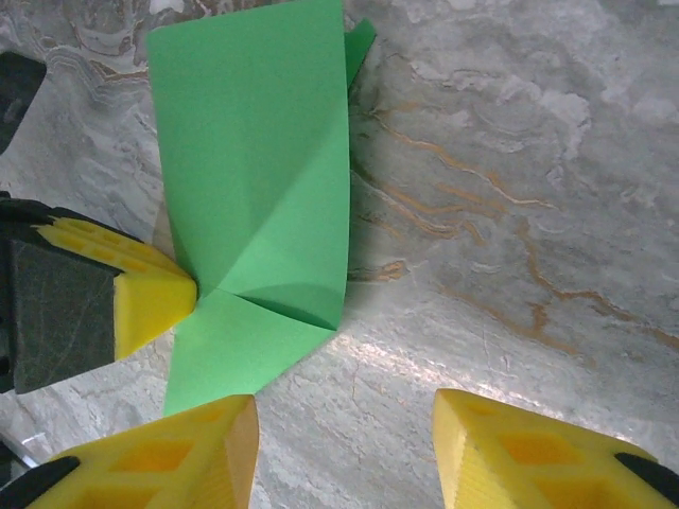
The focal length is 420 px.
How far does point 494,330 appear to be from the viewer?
0.126 metres

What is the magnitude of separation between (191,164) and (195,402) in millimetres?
109

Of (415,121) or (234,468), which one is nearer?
(234,468)

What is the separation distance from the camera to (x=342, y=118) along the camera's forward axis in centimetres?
13.3

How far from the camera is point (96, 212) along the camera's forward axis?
0.720ft

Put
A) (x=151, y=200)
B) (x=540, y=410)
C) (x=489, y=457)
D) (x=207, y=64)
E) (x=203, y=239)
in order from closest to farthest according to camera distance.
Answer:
(x=489, y=457), (x=540, y=410), (x=207, y=64), (x=203, y=239), (x=151, y=200)

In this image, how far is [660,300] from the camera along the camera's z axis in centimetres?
10.5

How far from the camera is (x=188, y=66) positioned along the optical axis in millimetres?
158

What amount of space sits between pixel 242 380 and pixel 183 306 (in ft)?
0.133

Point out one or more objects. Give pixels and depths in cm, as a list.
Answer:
- green paper (255, 170): 15.4 cm

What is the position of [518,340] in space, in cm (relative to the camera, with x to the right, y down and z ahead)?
(5.3, 2.6, 12.3)

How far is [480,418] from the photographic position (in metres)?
0.076

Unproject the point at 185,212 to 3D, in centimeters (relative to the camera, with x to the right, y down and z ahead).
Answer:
(-6.7, -1.8, 17.9)

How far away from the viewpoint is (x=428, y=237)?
0.132 m

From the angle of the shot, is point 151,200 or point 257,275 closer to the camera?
point 257,275

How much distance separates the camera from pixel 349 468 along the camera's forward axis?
15.9 cm

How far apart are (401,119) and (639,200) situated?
0.069 m

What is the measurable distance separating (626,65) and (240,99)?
0.118 meters
